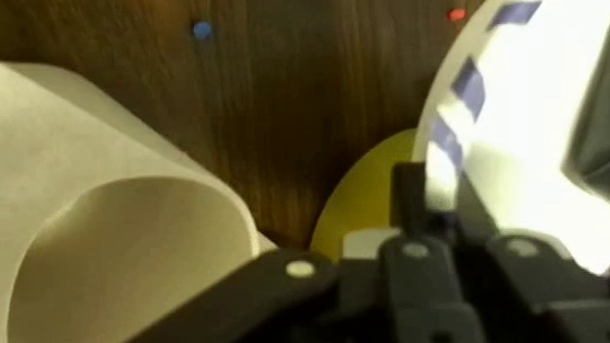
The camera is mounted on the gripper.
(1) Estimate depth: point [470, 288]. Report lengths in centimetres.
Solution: 13.7cm
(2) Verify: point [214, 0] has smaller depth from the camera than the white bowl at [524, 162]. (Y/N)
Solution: N
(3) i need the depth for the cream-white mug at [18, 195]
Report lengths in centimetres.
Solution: 19.7cm
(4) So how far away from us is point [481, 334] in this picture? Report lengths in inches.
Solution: 4.0in
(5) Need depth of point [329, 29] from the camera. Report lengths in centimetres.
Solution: 36.8cm
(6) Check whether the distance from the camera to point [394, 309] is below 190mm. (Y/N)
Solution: Y
